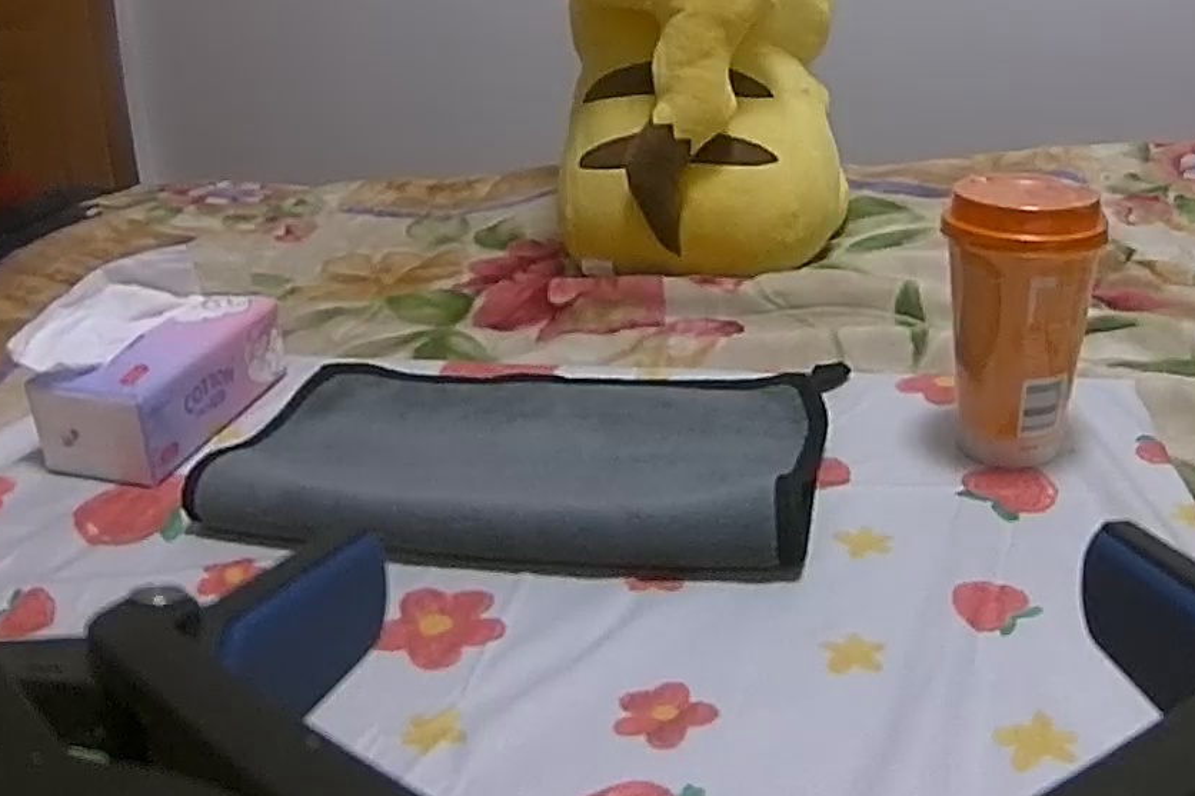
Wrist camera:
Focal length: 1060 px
Would a block dropped immediately to the image-left of the yellow plush toy at <699, 163> crowd the space between the yellow plush toy at <699, 163> and the orange cup at <1024, 240>?
No

If the camera image is displayed rotated a half-turn, which side, left or right, would the yellow plush toy at <699, 163> be on relative to the orange cup at <1024, 240>?
Right

Does the orange cup at <1024, 240> miss out on being the less distant of it and the yellow plush toy at <699, 163> from the lens?
No

To move the tissue box at <127, 420> to the centre of the picture, should it be slid left or right?
Right

